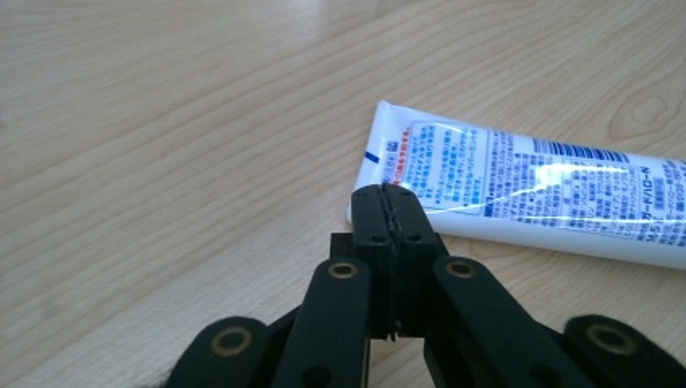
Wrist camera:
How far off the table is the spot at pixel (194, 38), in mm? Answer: 0
